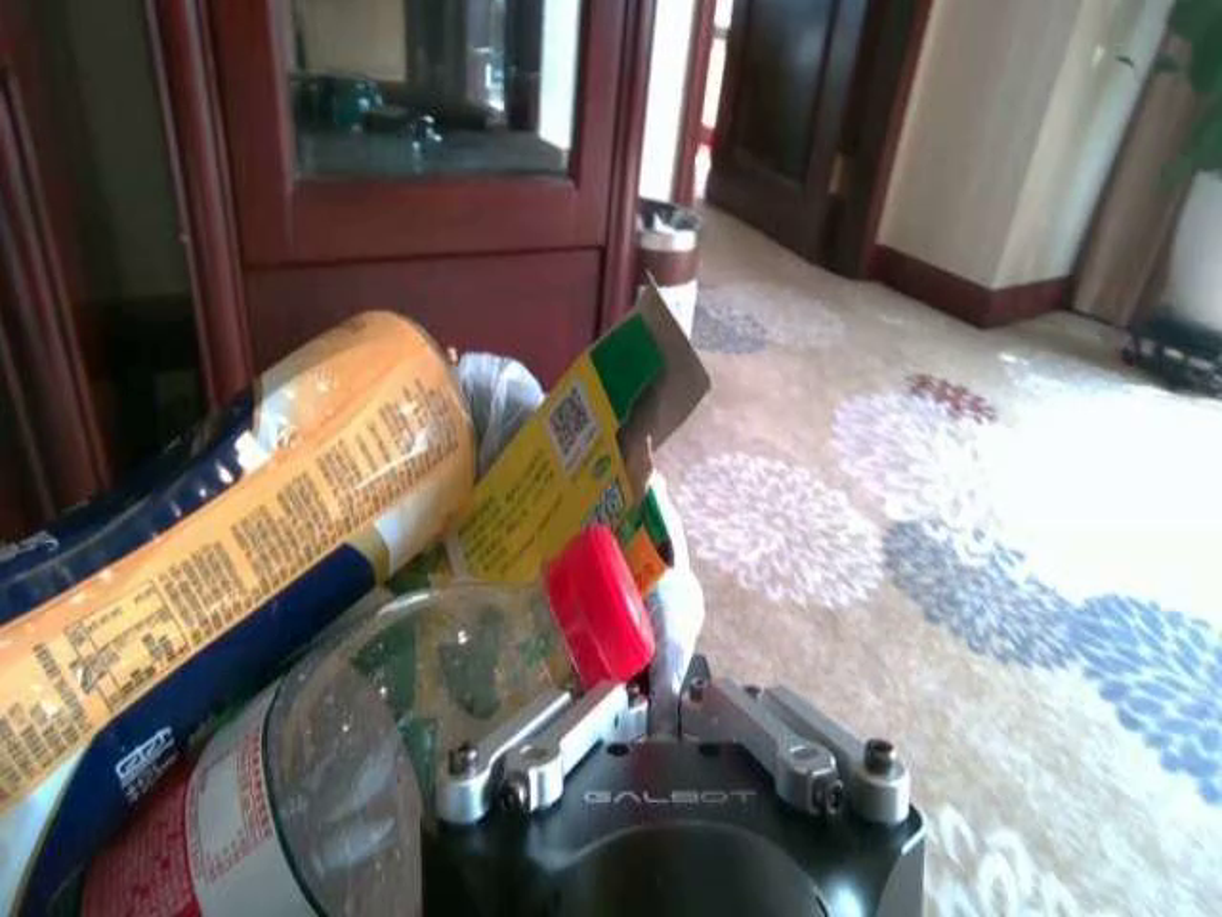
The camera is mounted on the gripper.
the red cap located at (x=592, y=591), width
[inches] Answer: 0.9 inches.
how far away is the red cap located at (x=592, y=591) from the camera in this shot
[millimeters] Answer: 162 millimeters.
